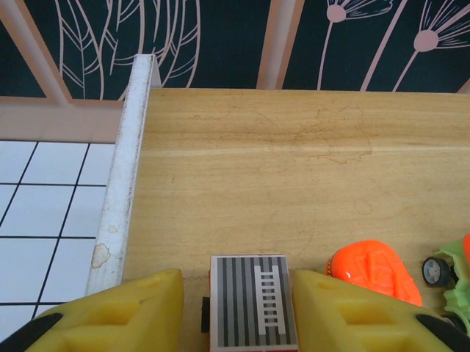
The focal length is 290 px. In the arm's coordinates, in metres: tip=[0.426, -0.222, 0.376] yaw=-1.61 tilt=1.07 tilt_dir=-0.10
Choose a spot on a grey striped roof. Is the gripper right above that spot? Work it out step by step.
Grey striped roof: pixel (253, 302)
Going straight down, the gripper lands at: (236, 285)
Offset right in the picture ~ 0.006 m
Offset up in the picture ~ -0.006 m
Picture right, in the arm's axes = (cos(yaw), sin(yaw)) = (cos(-1.61), sin(-1.61)) = (-0.039, -0.999)
Picture up, in the arm's axes = (-sin(yaw), cos(yaw)) = (0.999, -0.039)
Move = offset right * picture right + offset up * picture up = 0.006 * (-0.039, -0.999) + (-0.006) * (0.999, -0.039) = (-0.006, -0.006) m
New position = tip + move = (0.426, -0.222) + (-0.006, -0.006) = (0.420, -0.228) m
Length of the move = sqrt((-0.006)**2 + (-0.006)**2) = 0.008 m
Lined up (within 0.02 m)? 0.008 < 0.02, so yes
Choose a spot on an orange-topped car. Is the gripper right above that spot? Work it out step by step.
Orange-topped car: pixel (371, 270)
Going straight down, the gripper lands at: (236, 285)
Offset right in the picture ~ 0.045 m
Offset up in the picture ~ 0.005 m
Picture right, in the arm's axes = (cos(yaw), sin(yaw)) = (cos(-1.61), sin(-1.61)) = (-0.039, -0.999)
Picture up, in the arm's axes = (-sin(yaw), cos(yaw)) = (0.999, -0.039)
Move = offset right * picture right + offset up * picture up = 0.045 * (-0.039, -0.999) + 0.005 * (0.999, -0.039) = (0.003, -0.045) m
New position = tip + move = (0.426, -0.222) + (0.003, -0.045) = (0.429, -0.267) m
Length of the move = sqrt(0.003**2 + (-0.045)**2) = 0.045 m
Lined up (within 0.02 m)? 0.045 >= 0.02, so no
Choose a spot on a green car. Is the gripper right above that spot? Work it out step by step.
Green car: pixel (452, 287)
Going straight down, the gripper lands at: (236, 285)
Offset right in the picture ~ 0.096 m
Offset up in the picture ~ 0.007 m
Picture right, in the arm's axes = (cos(yaw), sin(yaw)) = (cos(-1.61), sin(-1.61)) = (-0.039, -0.999)
Picture up, in the arm's axes = (-sin(yaw), cos(yaw)) = (0.999, -0.039)
Move = offset right * picture right + offset up * picture up = 0.096 * (-0.039, -0.999) + 0.007 * (0.999, -0.039) = (0.003, -0.096) m
New position = tip + move = (0.426, -0.222) + (0.003, -0.096) = (0.429, -0.318) m
Length of the move = sqrt(0.003**2 + (-0.096)**2) = 0.096 m
Lined up (within 0.02 m)? 0.096 >= 0.02, so no
